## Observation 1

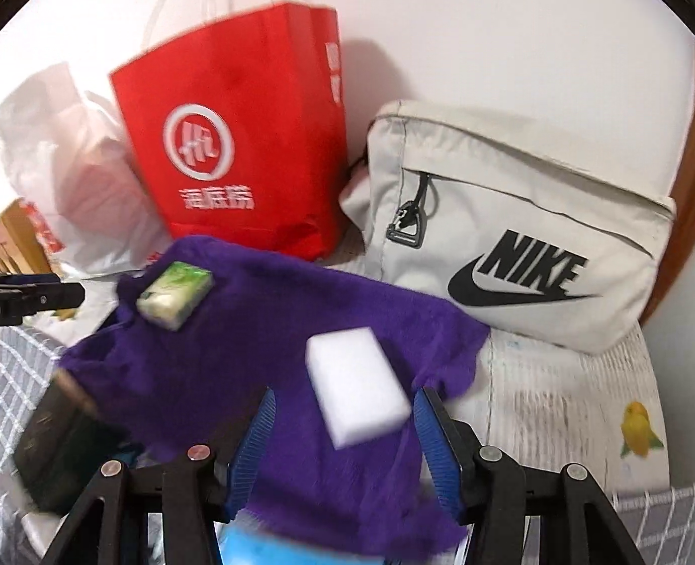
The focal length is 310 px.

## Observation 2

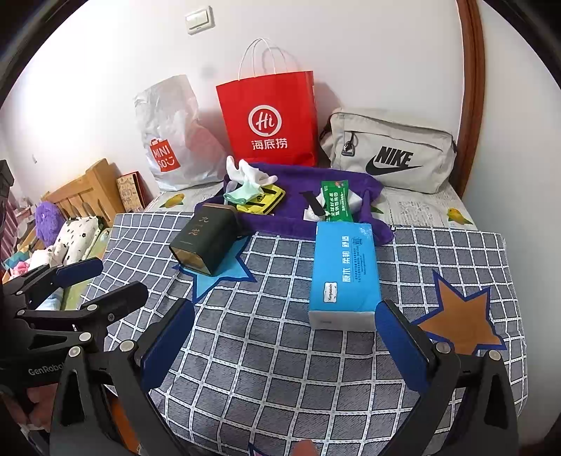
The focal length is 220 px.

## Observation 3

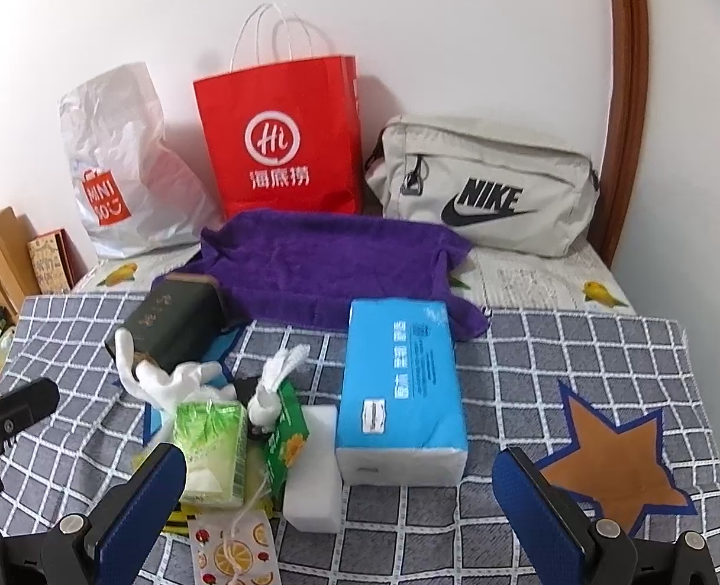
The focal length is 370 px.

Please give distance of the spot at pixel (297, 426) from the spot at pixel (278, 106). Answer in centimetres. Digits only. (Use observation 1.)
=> 25.3
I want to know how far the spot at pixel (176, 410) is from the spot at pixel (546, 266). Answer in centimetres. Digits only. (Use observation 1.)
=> 33.2
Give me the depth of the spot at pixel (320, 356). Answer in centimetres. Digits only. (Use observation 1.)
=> 22.3
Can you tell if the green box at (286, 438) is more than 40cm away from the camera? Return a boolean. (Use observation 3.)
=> False
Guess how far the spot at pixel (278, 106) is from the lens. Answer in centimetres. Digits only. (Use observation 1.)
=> 22.2
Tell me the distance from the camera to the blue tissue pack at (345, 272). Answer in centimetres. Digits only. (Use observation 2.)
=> 25.9
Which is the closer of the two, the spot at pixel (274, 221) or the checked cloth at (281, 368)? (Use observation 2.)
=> checked cloth at (281, 368)
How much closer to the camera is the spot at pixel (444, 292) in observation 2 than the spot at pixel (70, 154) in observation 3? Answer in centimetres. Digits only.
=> 14.2
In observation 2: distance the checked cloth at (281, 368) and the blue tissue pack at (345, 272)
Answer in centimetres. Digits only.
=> 14.7
